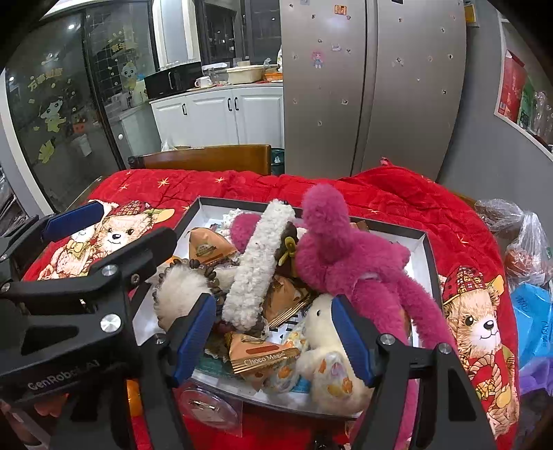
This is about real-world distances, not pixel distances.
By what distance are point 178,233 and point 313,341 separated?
0.204 m

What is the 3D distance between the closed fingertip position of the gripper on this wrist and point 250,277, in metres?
0.044

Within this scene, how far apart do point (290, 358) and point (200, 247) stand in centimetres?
13.7

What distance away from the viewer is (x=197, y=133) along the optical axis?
5.272ft

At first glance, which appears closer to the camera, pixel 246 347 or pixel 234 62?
pixel 246 347

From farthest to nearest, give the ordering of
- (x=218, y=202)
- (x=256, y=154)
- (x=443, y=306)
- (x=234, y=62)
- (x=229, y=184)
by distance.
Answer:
(x=234, y=62) → (x=256, y=154) → (x=229, y=184) → (x=218, y=202) → (x=443, y=306)

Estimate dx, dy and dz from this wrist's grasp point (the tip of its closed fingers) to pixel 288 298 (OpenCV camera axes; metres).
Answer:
(0.013, 0.017, 0.055)

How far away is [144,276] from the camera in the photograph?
0.265ft

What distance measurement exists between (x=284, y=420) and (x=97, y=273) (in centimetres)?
18.2

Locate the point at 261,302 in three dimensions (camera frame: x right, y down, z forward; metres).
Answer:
(-0.009, 0.053, 0.171)

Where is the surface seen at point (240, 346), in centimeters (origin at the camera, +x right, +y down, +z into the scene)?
(-2.4, 8.2, 14.7)

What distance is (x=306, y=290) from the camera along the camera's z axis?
20.3 cm

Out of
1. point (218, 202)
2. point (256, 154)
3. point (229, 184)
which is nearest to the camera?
point (218, 202)

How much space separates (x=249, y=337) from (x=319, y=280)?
0.239 feet

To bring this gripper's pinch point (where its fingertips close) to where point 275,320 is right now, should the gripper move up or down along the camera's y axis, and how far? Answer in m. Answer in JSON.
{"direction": "down", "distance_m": 0.040}

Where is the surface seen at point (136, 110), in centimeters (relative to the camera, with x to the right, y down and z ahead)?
(-133.7, -126.6, 148.9)

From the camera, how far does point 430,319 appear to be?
0.403 feet

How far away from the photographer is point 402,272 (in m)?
0.143

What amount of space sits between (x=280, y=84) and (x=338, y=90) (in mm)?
581

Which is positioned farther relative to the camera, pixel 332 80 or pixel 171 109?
pixel 171 109

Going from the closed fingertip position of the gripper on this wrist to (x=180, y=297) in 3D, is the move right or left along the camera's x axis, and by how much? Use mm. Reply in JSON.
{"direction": "left", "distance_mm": 70}

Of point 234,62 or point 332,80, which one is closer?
point 332,80

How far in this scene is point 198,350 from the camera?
0.274 feet

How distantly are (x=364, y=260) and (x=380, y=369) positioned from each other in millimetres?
85

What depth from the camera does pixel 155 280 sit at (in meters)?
0.161

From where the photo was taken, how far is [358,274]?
135mm

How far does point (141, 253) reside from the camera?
0.085m
